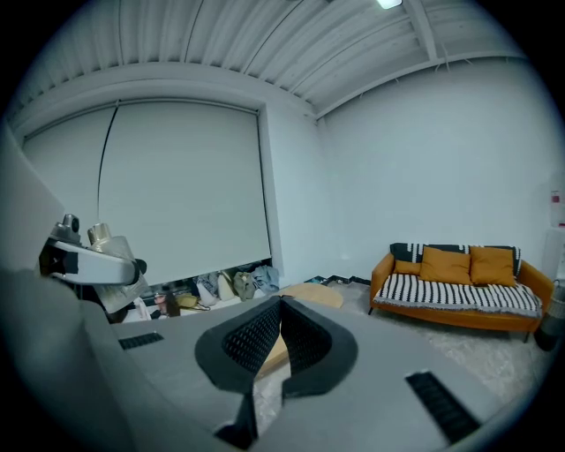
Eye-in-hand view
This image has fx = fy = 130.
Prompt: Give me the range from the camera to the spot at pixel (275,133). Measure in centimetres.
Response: Roughly 143.2 cm from the viewpoint.

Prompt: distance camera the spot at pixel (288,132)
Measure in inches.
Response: 60.9 in.

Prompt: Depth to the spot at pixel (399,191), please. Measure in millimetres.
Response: Its depth is about 1267 mm.

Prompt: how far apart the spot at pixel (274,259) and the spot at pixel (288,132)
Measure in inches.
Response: Somewhere around 64.5 in.

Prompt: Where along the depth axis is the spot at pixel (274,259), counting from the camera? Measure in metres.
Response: The depth is 1.580 m.

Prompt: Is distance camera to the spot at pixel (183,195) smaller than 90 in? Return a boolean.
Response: true

